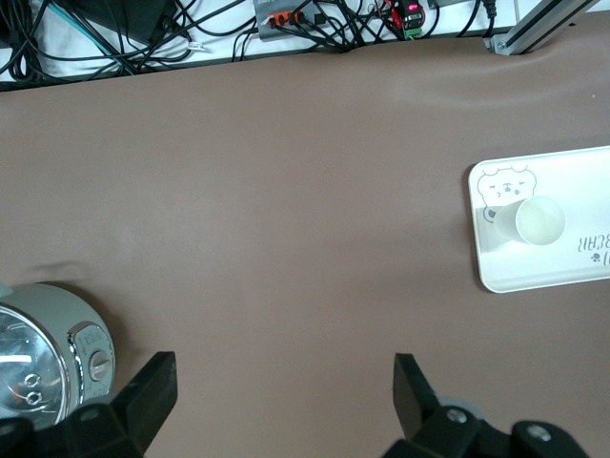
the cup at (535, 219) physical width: 69mm.
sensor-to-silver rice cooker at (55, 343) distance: 468mm.
